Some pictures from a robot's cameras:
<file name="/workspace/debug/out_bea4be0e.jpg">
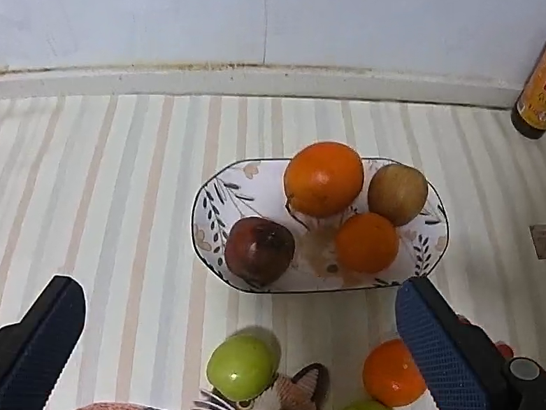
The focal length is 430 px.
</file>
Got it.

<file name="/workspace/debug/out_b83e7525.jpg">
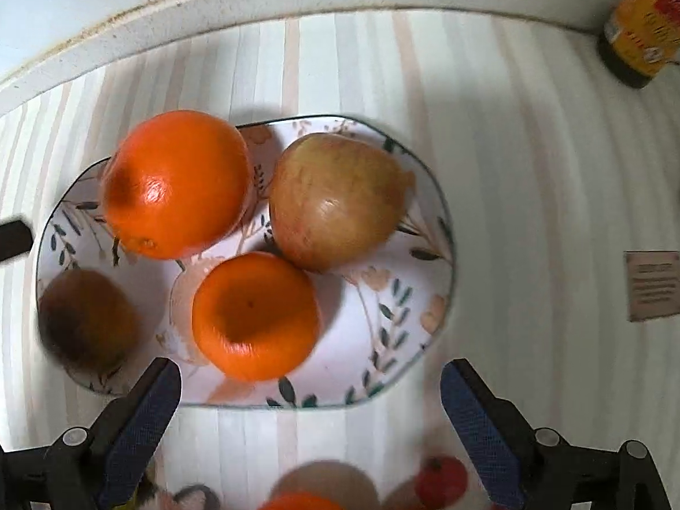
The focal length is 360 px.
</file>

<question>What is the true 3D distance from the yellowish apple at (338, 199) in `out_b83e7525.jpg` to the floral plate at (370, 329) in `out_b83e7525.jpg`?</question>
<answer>They're about 7.8 cm apart.</answer>
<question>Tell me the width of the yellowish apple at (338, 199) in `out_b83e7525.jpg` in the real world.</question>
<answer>Maybe 6.0 cm.</answer>
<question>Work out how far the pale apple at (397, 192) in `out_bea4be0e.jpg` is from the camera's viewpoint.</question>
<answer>I'd estimate 41.8 cm.</answer>
